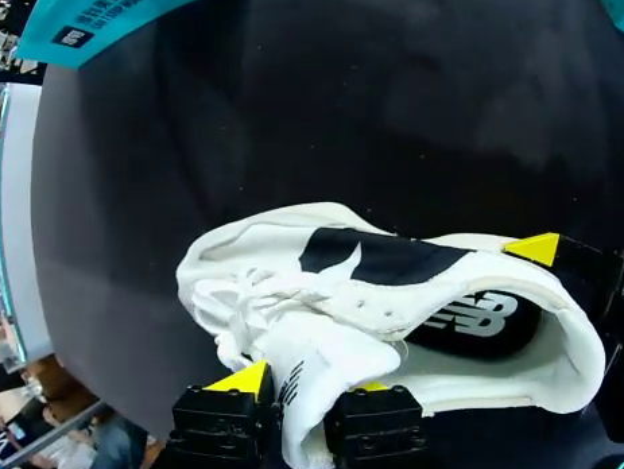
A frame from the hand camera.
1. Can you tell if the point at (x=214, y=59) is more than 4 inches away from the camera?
yep
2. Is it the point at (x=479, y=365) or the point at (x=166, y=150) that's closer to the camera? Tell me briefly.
The point at (x=479, y=365) is nearer the lens.
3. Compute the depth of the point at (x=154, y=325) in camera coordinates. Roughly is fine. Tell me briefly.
Depth: 12 inches.
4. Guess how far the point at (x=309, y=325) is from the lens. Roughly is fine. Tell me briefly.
Looks like 4 inches.
